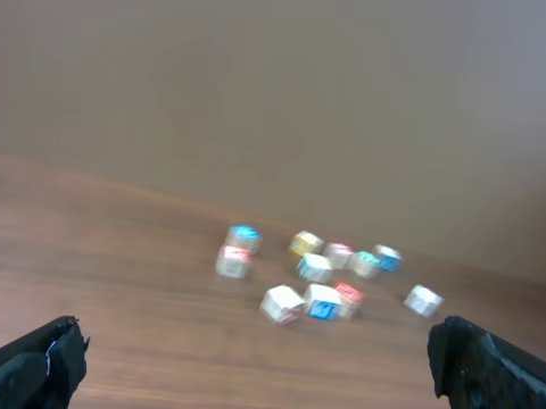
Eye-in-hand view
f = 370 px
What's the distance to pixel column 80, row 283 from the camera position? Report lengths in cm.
About 38.4 cm

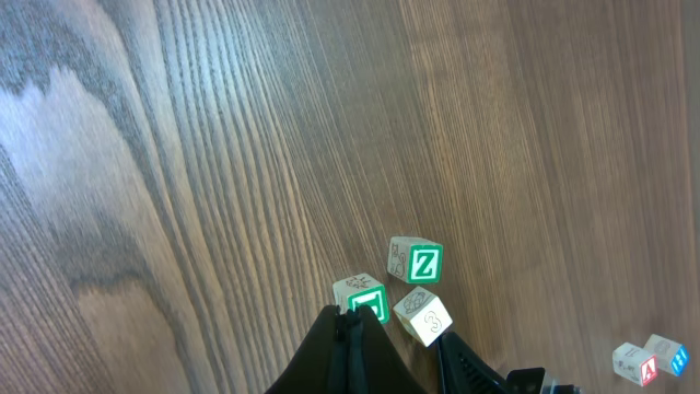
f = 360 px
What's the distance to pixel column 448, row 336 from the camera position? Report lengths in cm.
About 27.6 cm

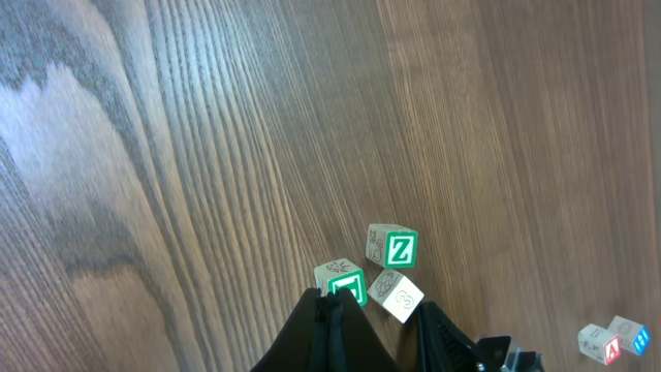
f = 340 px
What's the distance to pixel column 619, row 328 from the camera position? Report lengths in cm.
About 43.8 cm

